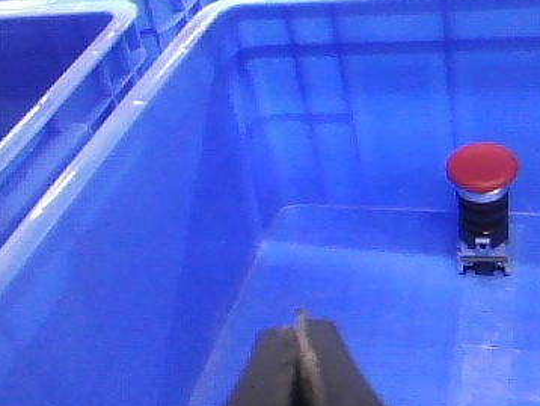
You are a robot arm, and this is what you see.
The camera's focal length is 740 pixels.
how far away is the red button at x=481, y=168 from the camera in this shot
=> 41.4 centimeters.
Please give distance of the surface at x=368, y=224 from the red button at x=481, y=168.
=> 11.3 centimeters.
is the camera less than 30 centimeters away from the surface at x=254, y=258
(Y/N)
=> N.
I want to know how far the surface at x=211, y=221 is from the surface at x=64, y=199.
=> 13.6 centimeters.
Please give distance of the surface at x=201, y=130 from the surface at x=291, y=364.
=> 34.2 centimeters.
How far do you reckon the surface at x=14, y=356 is from the surface at x=254, y=258?
=> 23.4 centimeters.
How far does the surface at x=64, y=199 lie from the point of view of this shot?
=> 32.3 centimeters.
